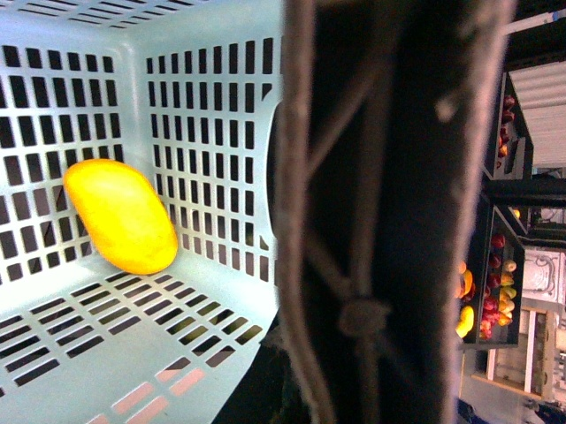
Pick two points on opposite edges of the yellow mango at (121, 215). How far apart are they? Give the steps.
Real span ≈ 5.8 cm
Edge pixels: (88, 233), (158, 196)
Apparent span = √((158 − 88)² + (233 − 196)²) = 79 px
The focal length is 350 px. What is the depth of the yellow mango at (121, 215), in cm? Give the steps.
Depth = focal length × real span ÷ apparent span = 350 × 5.8 ÷ 79 = 25.7 cm
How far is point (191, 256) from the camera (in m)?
0.31
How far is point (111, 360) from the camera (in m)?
0.23
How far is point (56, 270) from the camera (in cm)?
28.0
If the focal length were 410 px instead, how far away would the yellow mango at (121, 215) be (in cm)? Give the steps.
Depth = focal length × real span ÷ apparent span = 410 × 5.8 ÷ 79 = 30.1 cm
